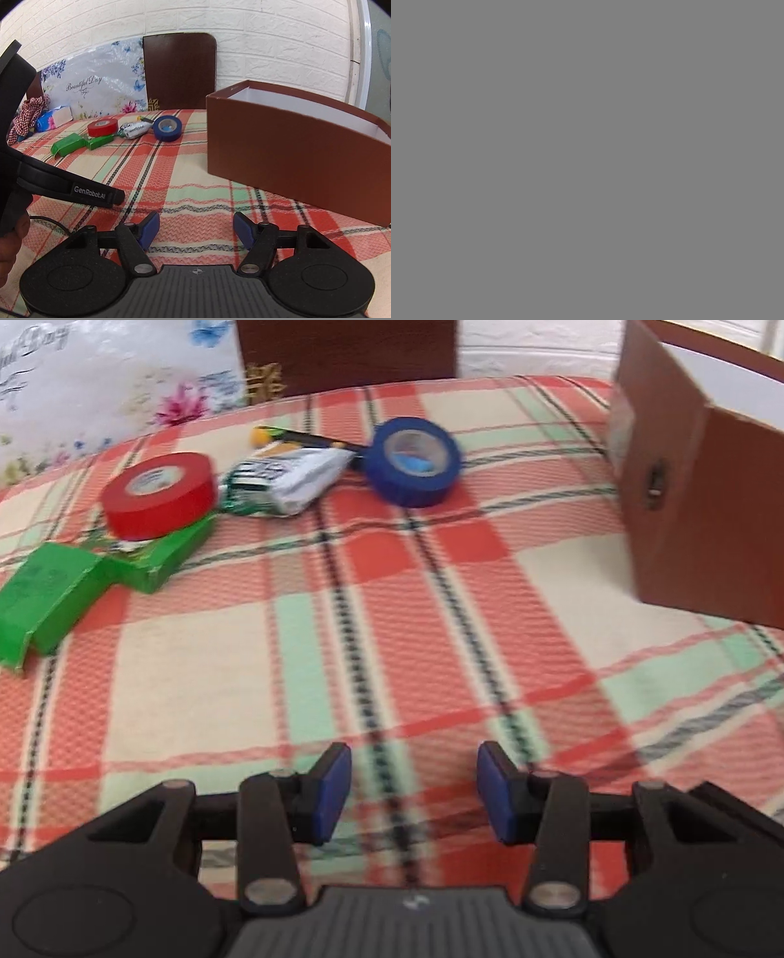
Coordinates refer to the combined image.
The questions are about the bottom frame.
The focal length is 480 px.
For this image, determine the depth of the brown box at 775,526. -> Approx. 15.5 centimeters
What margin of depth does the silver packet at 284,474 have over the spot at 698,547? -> Approx. 6.9 centimeters
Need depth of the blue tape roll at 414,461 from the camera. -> Approx. 26.9 centimeters
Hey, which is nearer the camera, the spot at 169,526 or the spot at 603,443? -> The spot at 169,526
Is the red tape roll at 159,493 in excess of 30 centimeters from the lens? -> Nope
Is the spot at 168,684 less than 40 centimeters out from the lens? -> Yep
